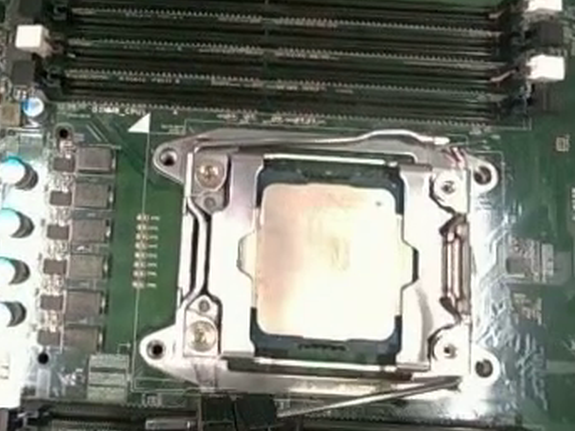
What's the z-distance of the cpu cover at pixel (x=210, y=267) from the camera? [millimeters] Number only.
190
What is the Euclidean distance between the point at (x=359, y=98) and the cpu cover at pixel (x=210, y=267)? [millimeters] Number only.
68
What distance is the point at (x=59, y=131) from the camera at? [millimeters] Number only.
192
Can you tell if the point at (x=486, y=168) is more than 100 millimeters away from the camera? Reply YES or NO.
YES
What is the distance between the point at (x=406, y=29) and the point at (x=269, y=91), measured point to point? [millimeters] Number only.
48
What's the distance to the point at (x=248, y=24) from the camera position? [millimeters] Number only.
200
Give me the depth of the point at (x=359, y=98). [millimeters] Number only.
204
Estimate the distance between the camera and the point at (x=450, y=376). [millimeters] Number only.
198
